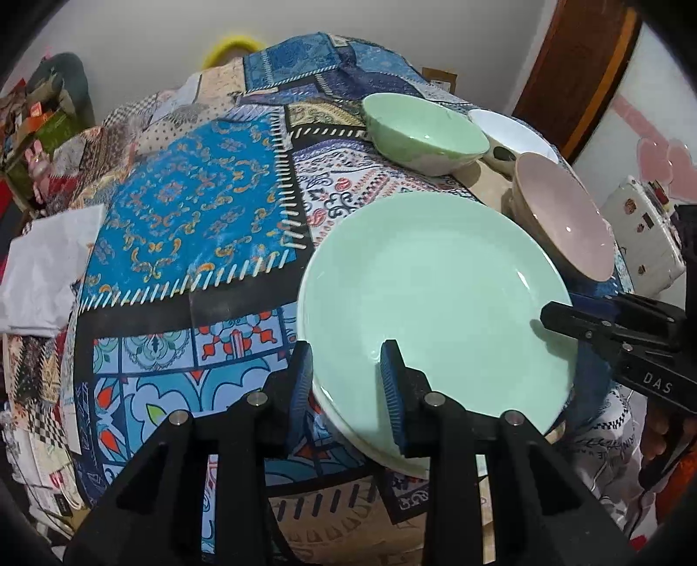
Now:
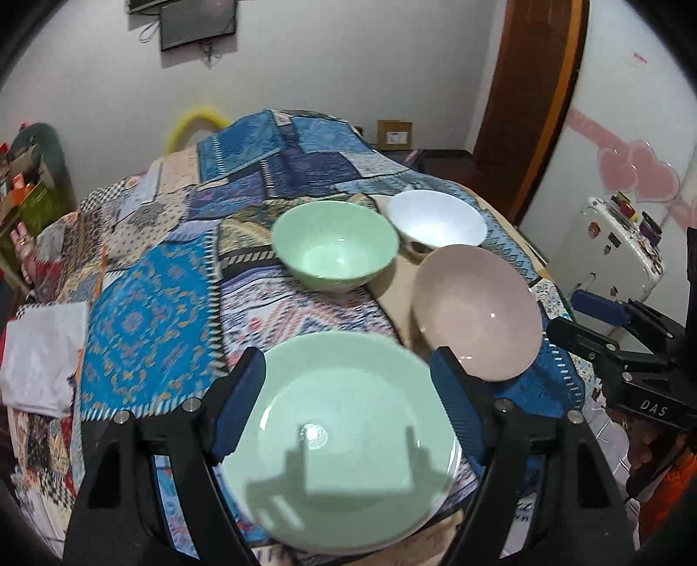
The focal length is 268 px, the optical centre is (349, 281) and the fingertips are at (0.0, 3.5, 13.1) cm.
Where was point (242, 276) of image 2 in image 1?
[320, 146]
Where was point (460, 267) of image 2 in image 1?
[543, 178]
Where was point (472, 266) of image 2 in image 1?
[552, 181]
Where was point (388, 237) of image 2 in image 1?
[476, 133]
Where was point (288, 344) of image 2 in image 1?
[393, 200]
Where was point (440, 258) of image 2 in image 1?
[529, 161]
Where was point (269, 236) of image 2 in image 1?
[348, 117]
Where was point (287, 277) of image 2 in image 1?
[370, 154]
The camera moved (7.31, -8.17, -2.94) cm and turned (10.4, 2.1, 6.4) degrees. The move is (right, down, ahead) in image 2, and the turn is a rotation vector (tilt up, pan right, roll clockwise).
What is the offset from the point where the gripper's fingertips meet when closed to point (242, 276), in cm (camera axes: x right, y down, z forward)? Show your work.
Same point in image 1: (320, 146)
Lens distortion: too large to triangulate
Depth ~ 29.8 cm
Right of the camera ~ -12.6 cm
Down from the camera ~ -0.6 cm
From the fingertips = (right, down, depth) - fingertips = (-12.6, -0.6, 29.8) - (0.0, 3.5, 13.1) = (-12.6, -4.1, 16.7) cm
Between the fingers? no
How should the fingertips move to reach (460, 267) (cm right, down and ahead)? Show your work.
Same point in image 1: (543, 178)
Lens distortion: too large to triangulate
Depth ~ 28.8 cm
Right of the camera ~ 12.7 cm
Down from the camera ~ -1.6 cm
From the fingertips = (right, down, depth) - fingertips = (12.7, -1.6, 28.8) - (0.0, 3.5, 13.1) = (12.7, -5.1, 15.7) cm
Between the fingers? no
